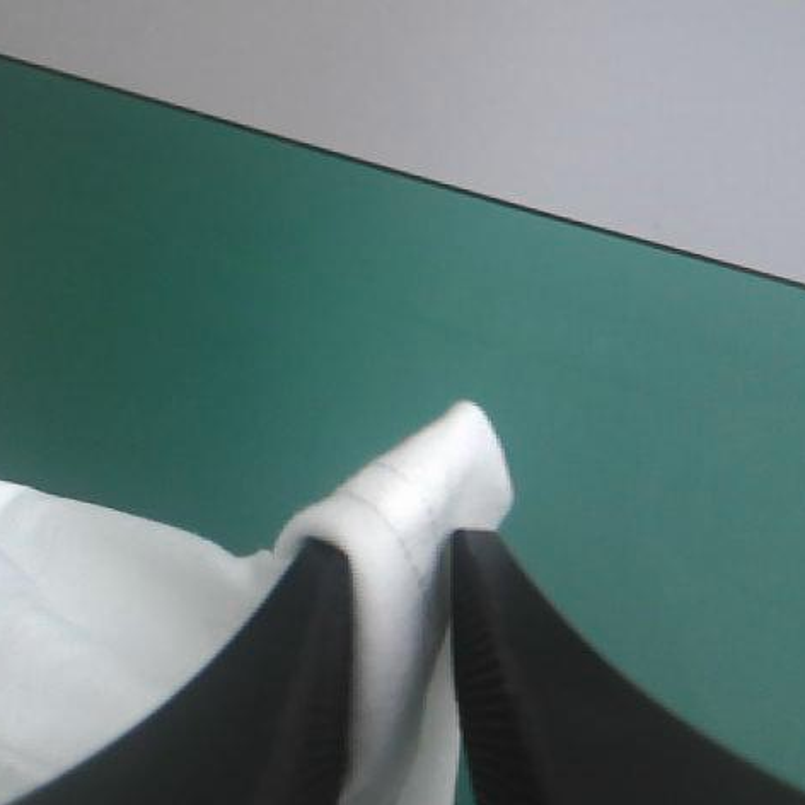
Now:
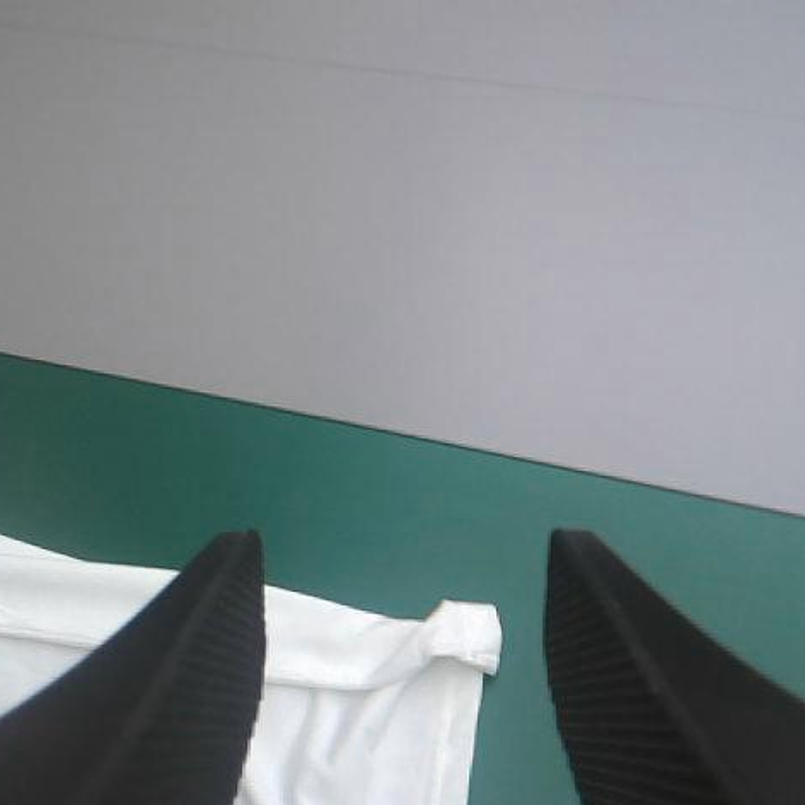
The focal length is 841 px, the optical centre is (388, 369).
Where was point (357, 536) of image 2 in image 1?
[337, 362]
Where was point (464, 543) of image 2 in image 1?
[542, 390]
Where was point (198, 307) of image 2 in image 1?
out of view
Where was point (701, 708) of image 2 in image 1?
on the gripper
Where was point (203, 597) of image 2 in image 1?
on the gripper
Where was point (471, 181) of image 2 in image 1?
out of view
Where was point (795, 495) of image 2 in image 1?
out of view
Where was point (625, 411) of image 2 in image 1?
out of view
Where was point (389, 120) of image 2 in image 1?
out of view
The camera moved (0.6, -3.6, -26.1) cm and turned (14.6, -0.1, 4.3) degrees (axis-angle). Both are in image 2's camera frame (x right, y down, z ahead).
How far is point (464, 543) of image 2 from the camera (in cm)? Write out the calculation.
Same point in image 1: (542, 390)
Lens distortion: small
With the camera's turn undone = (542, 390) rotated by (-14.6, 0.1, -4.3) degrees = (559, 598)
Shift in x = 559 - 464 = 95 px
Pixels from centre = 559 - 388 = 171 px
Depth = (focal length · move right - pixels from centre · move ahead) / shift = (841 · 0.6 - 171 · (-26.1)) / 95 = (504.6 - (-4463.1)) / 95 = 4967.7 / 95 = 52.3 cm
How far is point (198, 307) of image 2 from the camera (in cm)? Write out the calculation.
Same point in image 1: out of view, so can't triangulate
Estimated depth ≈ 65.1 cm
